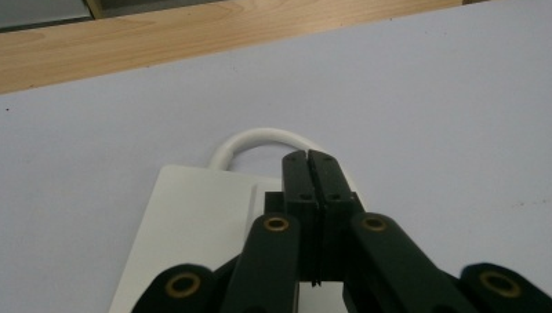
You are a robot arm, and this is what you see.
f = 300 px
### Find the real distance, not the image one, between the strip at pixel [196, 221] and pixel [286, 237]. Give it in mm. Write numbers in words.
Sixty-five millimetres.

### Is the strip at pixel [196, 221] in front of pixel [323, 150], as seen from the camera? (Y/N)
Y.

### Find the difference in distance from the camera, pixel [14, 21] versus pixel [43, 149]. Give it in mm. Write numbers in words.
Eight hundred seventy-seven millimetres.

